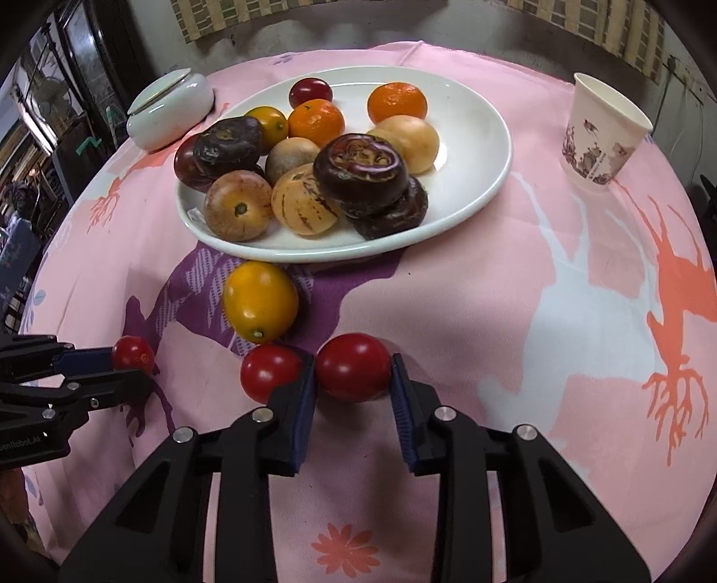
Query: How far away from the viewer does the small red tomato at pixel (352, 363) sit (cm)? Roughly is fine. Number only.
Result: 11
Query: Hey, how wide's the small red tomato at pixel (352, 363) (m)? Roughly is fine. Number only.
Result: 0.03
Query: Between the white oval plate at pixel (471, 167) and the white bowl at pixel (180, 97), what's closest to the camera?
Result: white oval plate
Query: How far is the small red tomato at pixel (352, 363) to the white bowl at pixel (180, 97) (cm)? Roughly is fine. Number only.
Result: 37
